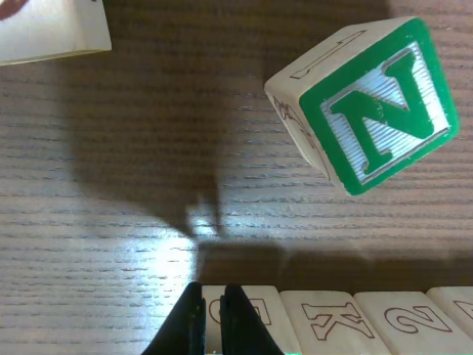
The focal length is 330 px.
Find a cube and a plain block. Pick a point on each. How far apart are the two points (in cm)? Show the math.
Cube: at (361, 98), depth ≈ 7.0 cm
Plain block: at (425, 339), depth ≈ 10.7 cm
Gap across the image ≈ 7.8 cm
Depth gap = 10.7 − 7.0 = 3.7 cm
Total distance = √(gap across the image² + depth gap²) = √(7.8² + 3.7²) = 8.6 cm
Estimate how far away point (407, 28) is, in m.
0.07
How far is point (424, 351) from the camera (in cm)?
10.3
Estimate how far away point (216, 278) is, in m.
0.12
